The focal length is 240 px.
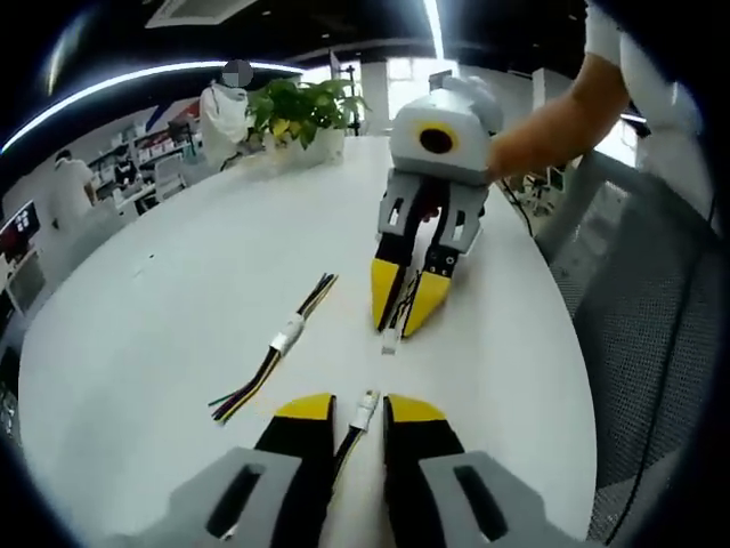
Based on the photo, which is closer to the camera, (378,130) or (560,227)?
(560,227)

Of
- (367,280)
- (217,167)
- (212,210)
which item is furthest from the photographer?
(217,167)

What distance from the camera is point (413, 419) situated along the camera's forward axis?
8.3 centimetres

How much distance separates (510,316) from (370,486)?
16.9cm

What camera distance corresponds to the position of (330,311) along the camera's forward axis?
0.646 feet

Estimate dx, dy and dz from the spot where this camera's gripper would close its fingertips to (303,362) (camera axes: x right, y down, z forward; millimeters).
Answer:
(-39, 5, 34)

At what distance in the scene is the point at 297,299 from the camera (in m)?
0.21

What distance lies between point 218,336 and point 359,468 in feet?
0.51

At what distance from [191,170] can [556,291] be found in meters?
3.15

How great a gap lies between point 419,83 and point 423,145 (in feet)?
18.74

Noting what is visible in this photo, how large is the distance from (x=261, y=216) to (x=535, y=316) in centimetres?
41.4

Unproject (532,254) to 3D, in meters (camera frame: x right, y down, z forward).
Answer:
(0.218, -0.038, 0.254)

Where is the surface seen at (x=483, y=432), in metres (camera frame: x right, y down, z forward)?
(0.071, 0.088, 0.110)

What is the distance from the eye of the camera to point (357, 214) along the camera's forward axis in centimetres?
35.2

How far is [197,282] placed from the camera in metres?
0.24

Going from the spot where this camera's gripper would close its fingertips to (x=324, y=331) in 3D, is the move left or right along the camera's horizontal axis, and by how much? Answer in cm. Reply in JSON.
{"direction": "left", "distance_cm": 2.7}

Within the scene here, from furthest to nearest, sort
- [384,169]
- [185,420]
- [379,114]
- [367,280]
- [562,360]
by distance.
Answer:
[379,114] > [384,169] > [367,280] > [562,360] > [185,420]

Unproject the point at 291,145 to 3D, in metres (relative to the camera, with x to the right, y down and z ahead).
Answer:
(-0.216, -0.416, 0.621)

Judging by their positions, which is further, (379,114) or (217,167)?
(379,114)

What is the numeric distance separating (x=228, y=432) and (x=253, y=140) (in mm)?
1489

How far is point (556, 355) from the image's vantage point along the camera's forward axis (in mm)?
140

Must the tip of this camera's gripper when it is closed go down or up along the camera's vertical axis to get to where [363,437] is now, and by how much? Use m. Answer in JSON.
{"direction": "down", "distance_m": 0.036}

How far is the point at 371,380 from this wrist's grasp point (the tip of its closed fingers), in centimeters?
2.6

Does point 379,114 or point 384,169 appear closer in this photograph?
point 384,169

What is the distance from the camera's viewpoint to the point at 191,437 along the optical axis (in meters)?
0.10

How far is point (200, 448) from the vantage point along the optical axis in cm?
10.1

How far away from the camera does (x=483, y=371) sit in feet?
0.47
